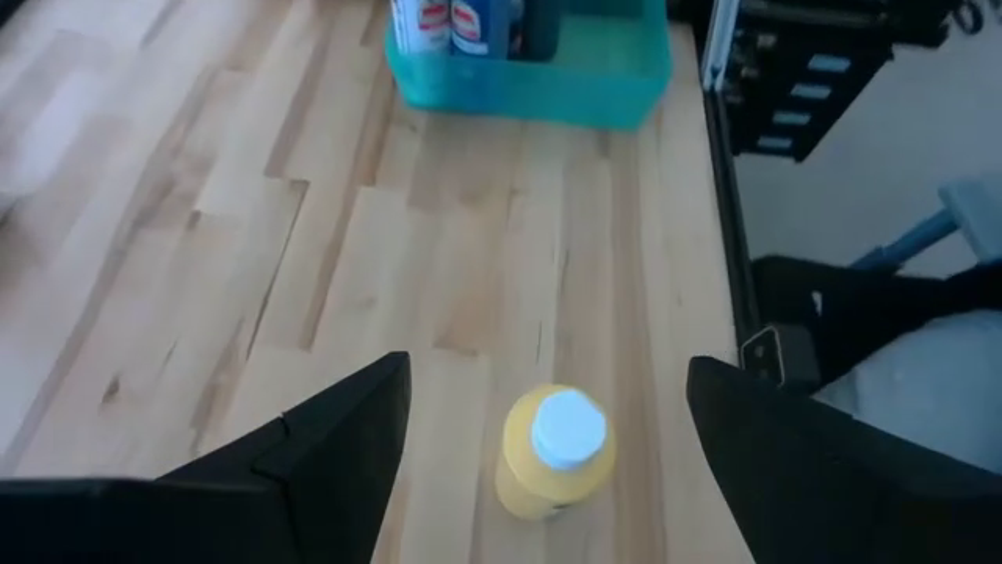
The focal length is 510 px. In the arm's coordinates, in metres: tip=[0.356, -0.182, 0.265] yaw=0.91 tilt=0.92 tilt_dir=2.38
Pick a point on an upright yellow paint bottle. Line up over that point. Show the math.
Upright yellow paint bottle: pixel (551, 455)
Going straight down, the gripper lands at: (472, 528)
Error right in the picture ≈ 0.019 m
Error up in the picture ≈ 0.007 m
Picture right, in the arm's axes = (cos(yaw), sin(yaw)) = (cos(0.91), sin(0.91)) = (0.614, 0.790)
Picture up, in the arm's axes = (-sin(yaw), cos(yaw)) = (-0.790, 0.614)
Move = error right * picture right + error up * picture up = 0.019 * (0.614, 0.790) + 0.007 * (-0.790, 0.614) = (0.006, 0.019) m
Goal = tip + move = (0.356, -0.182) + (0.006, 0.019) = (0.362, -0.163) m
Distance to move = sqrt(0.006^2 + 0.019^2) = 0.01992 m
Lined up already (within 0.02 m)? 0.01992 < 0.02, so yes
